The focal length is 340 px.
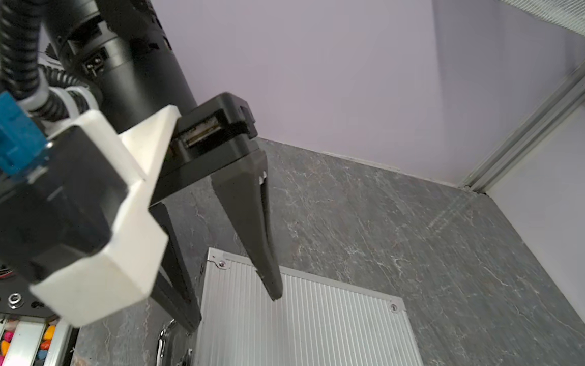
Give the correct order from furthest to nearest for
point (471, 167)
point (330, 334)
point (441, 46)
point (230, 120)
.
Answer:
point (471, 167)
point (441, 46)
point (330, 334)
point (230, 120)

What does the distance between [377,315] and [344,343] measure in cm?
6.8

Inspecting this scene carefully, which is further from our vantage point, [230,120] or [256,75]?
[256,75]

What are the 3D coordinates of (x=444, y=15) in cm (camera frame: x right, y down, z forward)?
(22.6, -24.0, 62.2)

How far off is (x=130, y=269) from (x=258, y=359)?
258 mm

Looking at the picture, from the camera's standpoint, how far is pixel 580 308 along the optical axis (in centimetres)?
62.9

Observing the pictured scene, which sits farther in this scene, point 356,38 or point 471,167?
point 471,167

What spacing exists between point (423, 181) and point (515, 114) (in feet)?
0.66

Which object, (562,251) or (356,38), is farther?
(562,251)

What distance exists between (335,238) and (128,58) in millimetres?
390

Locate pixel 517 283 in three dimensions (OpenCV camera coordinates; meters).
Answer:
(0.338, 0.150, 0.606)

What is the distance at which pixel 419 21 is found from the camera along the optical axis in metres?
0.62

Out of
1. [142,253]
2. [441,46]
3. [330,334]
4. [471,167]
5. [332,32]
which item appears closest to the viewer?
[142,253]

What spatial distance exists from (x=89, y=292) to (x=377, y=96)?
64.1 centimetres

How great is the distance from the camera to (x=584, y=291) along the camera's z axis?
63.3 centimetres

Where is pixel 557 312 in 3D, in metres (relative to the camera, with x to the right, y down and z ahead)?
(0.385, 0.186, 0.594)

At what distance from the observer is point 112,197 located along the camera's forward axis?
0.10 metres

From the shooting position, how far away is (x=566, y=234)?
678 mm

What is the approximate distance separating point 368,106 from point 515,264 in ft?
1.13

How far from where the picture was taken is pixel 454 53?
661 millimetres

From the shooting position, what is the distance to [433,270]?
540mm

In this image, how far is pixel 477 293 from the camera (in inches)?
21.41

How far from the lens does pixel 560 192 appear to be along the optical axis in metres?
0.71
